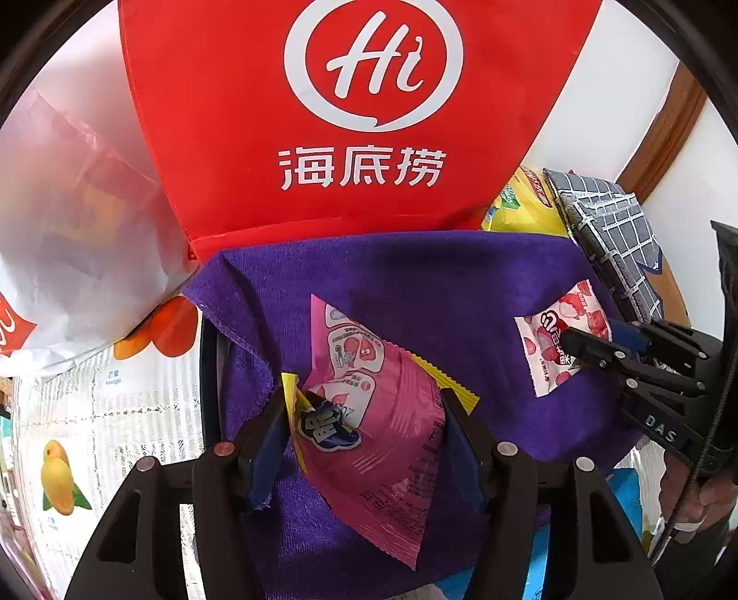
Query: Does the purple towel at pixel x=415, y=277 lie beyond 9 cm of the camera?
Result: Yes
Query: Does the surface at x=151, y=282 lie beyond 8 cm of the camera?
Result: Yes
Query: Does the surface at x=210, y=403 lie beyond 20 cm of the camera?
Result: No
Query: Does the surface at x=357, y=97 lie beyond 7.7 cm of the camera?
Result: Yes
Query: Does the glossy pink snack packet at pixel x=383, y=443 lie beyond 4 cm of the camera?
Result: Yes
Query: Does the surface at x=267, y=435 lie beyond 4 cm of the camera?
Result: Yes
